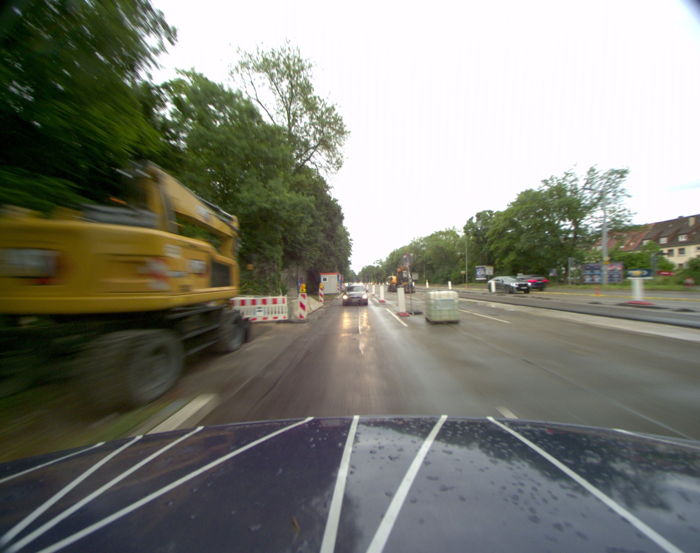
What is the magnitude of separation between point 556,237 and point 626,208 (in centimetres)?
707

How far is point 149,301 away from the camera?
3.81m

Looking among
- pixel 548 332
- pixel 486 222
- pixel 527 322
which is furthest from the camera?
pixel 486 222

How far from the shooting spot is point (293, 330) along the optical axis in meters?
9.55

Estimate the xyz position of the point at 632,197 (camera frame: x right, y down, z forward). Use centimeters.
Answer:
(3318, -917, 2971)

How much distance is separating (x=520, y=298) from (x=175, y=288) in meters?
21.9

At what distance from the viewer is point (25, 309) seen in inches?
131

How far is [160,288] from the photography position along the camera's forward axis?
3910 millimetres

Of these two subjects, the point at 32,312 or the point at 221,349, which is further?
the point at 221,349

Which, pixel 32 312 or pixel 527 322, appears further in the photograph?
pixel 527 322

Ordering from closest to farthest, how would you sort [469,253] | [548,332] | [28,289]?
[28,289]
[548,332]
[469,253]

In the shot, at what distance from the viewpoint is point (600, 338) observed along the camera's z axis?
263 inches

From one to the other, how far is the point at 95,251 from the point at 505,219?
4729cm

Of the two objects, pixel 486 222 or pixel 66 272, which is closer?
pixel 66 272

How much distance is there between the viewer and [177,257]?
4347 millimetres

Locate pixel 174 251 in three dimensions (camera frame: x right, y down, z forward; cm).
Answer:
(-273, -38, 419)

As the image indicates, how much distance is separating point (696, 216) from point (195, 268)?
82.2 m

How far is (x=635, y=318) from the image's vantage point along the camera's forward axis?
30.1 ft

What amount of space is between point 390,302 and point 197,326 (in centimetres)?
1848

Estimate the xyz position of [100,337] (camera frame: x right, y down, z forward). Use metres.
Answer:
(-3.61, 0.90, 3.86)

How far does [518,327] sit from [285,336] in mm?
7845

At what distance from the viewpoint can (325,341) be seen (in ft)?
25.0

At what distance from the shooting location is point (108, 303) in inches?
141
